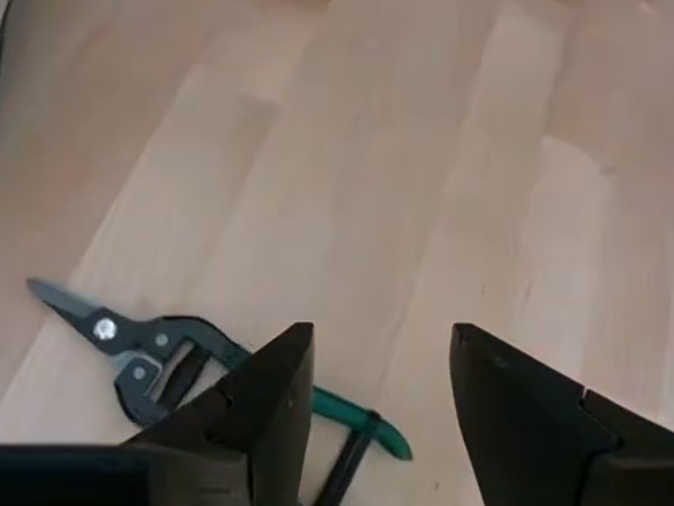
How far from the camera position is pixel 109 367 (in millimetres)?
201

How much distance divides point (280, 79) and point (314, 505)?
7.76 inches

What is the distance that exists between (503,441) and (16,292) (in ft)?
0.639

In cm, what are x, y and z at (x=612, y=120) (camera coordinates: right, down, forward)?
(16.5, -7.9, 31.0)

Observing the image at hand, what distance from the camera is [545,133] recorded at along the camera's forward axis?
293 millimetres

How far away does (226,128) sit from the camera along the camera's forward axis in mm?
245

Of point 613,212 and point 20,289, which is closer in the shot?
point 20,289

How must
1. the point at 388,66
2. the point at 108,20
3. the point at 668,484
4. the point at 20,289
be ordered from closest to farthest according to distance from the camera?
the point at 668,484 → the point at 20,289 → the point at 108,20 → the point at 388,66

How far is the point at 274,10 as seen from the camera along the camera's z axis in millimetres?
273

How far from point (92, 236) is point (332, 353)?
0.113 m

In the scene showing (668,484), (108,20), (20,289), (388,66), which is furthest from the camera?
(388,66)

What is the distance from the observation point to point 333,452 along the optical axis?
21.2 centimetres

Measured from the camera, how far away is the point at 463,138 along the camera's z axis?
278 mm

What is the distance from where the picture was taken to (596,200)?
0.288m

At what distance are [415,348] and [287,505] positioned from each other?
0.162 meters

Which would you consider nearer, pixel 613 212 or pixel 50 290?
pixel 50 290

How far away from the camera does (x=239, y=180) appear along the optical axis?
0.784 feet

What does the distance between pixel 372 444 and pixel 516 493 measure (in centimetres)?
14.9

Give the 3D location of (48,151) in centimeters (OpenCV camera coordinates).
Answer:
(-12.4, -4.4, 22.1)

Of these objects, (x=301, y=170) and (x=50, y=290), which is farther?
(x=301, y=170)

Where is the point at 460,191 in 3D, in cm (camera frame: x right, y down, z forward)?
(6.3, -3.2, 26.7)

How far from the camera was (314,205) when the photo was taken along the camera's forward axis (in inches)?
9.64

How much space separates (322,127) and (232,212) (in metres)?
0.065
